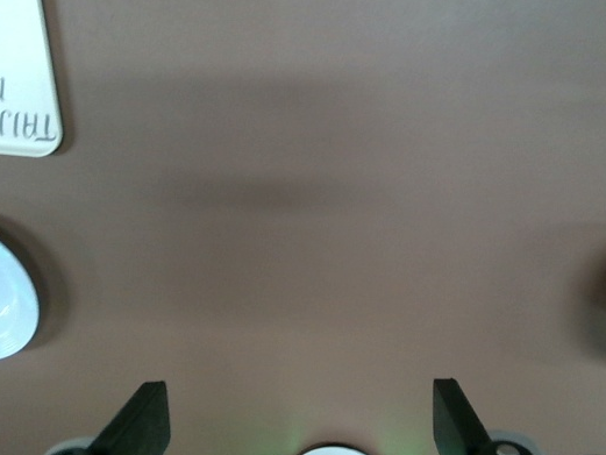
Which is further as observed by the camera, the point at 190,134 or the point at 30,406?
the point at 30,406

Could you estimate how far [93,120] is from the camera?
1.705 feet

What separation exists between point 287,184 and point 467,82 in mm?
221

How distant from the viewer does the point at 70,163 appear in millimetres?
545

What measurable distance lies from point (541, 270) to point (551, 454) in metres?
0.306

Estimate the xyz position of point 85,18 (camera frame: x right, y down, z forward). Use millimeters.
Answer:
(-225, -218, 477)

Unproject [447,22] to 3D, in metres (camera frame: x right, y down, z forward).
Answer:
(0.141, -0.201, 0.429)

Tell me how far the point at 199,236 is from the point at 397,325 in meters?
0.273

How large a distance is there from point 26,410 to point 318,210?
0.574m

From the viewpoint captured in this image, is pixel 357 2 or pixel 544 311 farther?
pixel 544 311

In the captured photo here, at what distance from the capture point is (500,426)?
2.027 ft

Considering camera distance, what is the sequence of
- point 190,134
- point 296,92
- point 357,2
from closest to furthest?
point 357,2, point 296,92, point 190,134

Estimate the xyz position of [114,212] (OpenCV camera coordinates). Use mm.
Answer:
(-229, -19, 563)

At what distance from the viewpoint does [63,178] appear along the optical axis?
21.81 inches

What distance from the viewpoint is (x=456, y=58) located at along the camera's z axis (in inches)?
17.34

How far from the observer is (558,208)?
0.485 meters

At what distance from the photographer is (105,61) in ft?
1.614

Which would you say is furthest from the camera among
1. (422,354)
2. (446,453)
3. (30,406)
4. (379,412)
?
(30,406)

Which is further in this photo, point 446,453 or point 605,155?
point 605,155

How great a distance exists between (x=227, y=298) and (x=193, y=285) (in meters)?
0.046

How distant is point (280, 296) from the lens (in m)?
0.579

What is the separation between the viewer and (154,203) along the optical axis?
1.808ft

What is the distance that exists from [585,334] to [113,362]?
2.101 feet
